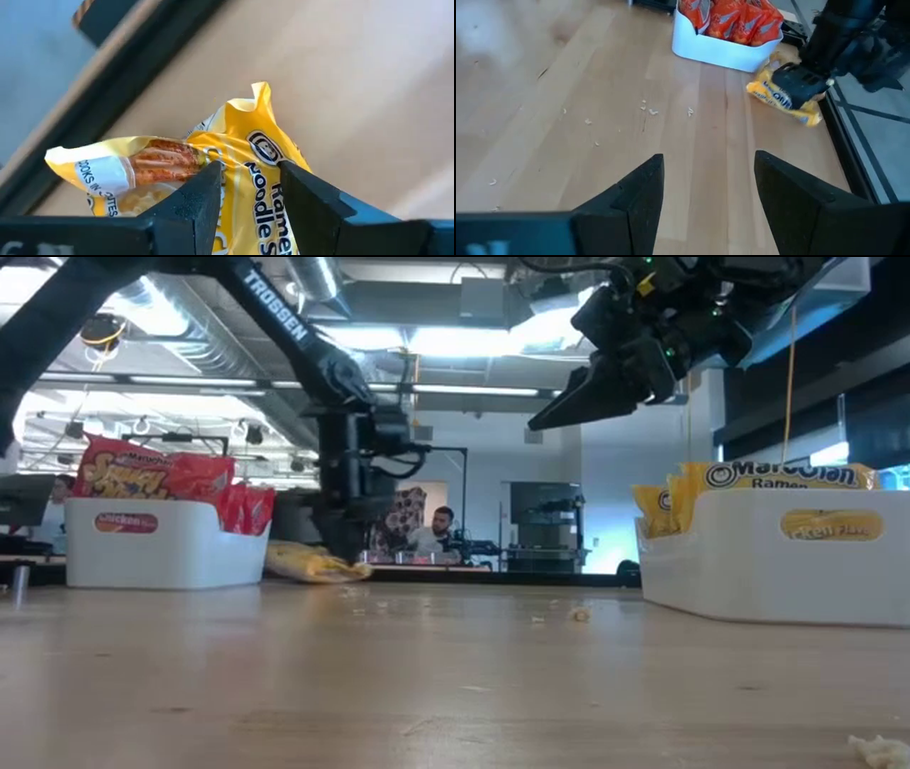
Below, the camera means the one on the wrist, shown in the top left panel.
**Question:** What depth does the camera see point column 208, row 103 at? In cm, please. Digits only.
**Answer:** 11.7

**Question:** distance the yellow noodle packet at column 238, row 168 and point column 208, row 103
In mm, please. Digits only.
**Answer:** 39

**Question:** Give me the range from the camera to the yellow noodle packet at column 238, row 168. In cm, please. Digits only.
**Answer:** 9.8

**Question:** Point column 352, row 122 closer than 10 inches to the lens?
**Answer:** Yes.

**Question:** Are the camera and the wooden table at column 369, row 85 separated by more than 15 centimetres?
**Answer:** No.

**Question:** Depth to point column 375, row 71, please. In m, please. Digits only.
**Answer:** 0.107

